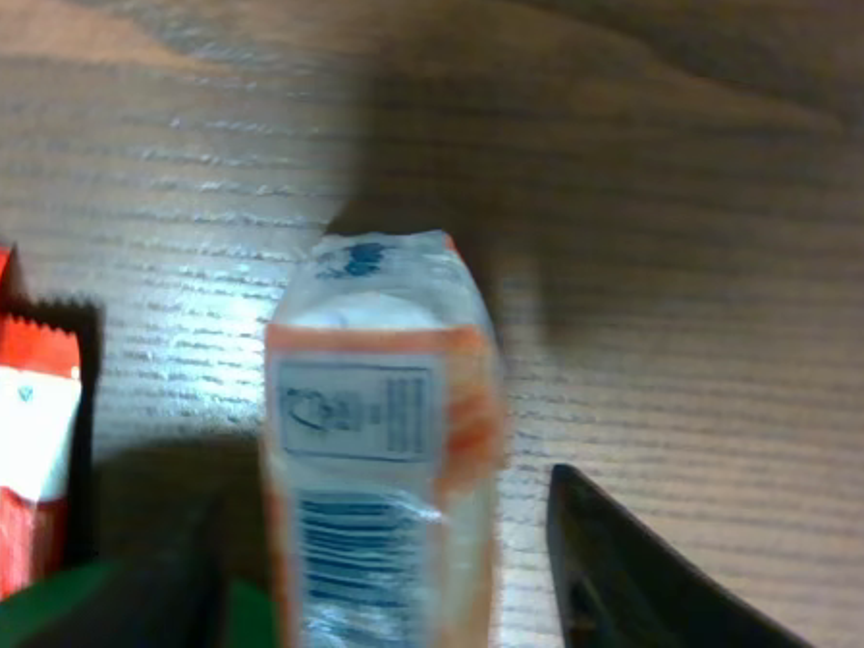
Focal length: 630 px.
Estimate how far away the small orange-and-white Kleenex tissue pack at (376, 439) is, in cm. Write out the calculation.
True size ≈ 2.6 cm
Edge pixels: (265, 439), (504, 439)
Size in the image = 504 - 265 = 239 px
Distance = focal length * true size / size in the image = 630 * 2.6 / 239 = 6.9 cm
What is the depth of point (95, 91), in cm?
11.0
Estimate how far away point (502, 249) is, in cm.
11.3
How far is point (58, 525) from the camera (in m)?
0.127
